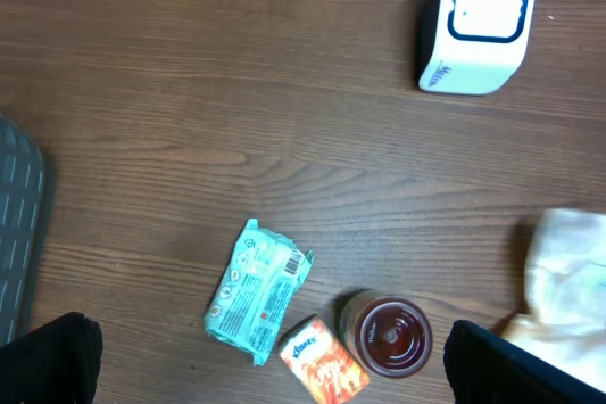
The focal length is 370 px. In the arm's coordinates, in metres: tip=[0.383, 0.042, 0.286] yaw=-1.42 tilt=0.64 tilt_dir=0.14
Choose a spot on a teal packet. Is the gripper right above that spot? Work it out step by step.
Teal packet: pixel (270, 266)
Going straight down, the gripper lands at: (266, 291)
Offset right in the image ≈ 0.004 m
Offset up in the image ≈ 0.024 m
Image right, in the arm's axes = (cos(yaw), sin(yaw)) = (cos(-1.42), sin(-1.42)) = (0.150, -0.989)
Image up, in the arm's axes = (-sin(yaw), cos(yaw)) = (0.989, 0.150)
Move = offset right · image right + offset up · image up = 0.004 · (0.150, -0.989) + 0.024 · (0.989, 0.150) = (0.024, 0.000) m
Goal = tip + move = (0.383, 0.042) + (0.024, 0.000) = (0.407, 0.042) m
Distance to move = √(0.024² + 0.000²) = 0.024 m
Lined up (within 0.02 m)? 0.024 ≥ 0.02, so no
